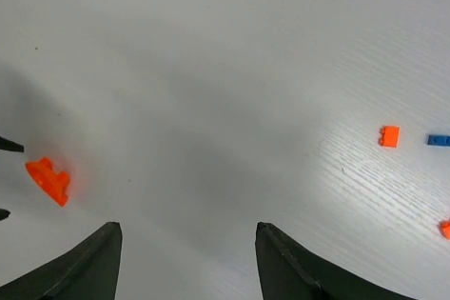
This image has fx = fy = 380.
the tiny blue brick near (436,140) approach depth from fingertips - 12 centimetres
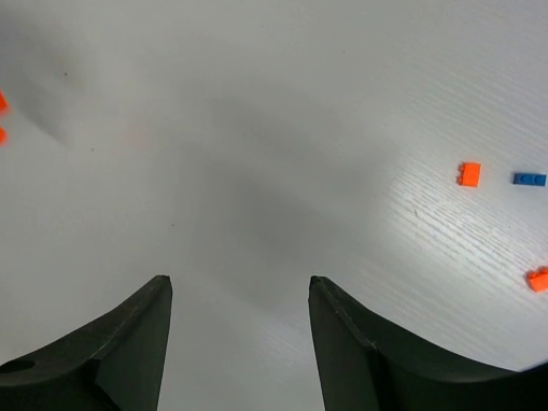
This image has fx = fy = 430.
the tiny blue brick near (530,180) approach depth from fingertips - 12 centimetres
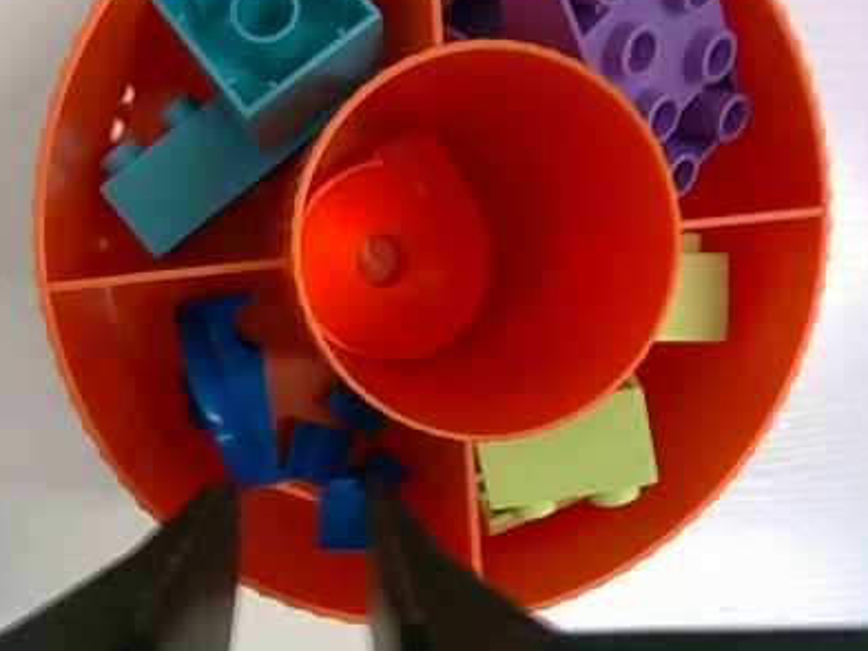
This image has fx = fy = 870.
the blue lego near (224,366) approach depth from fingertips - 5 centimetres
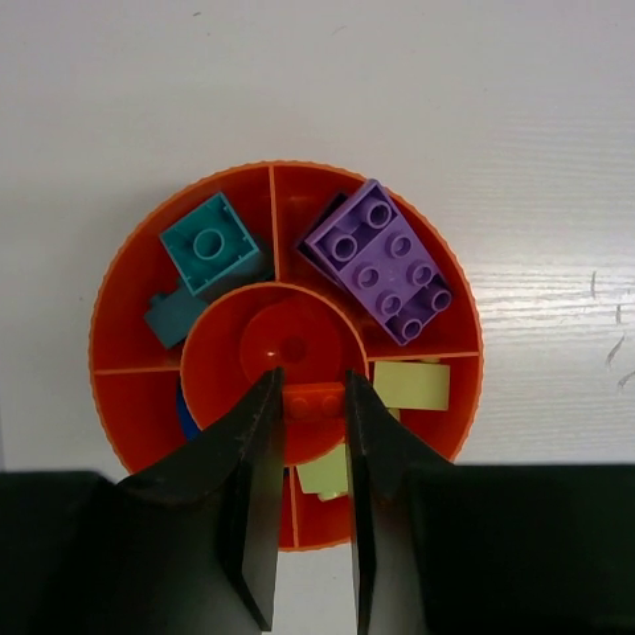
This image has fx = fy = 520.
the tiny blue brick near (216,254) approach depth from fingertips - 7 centimetres
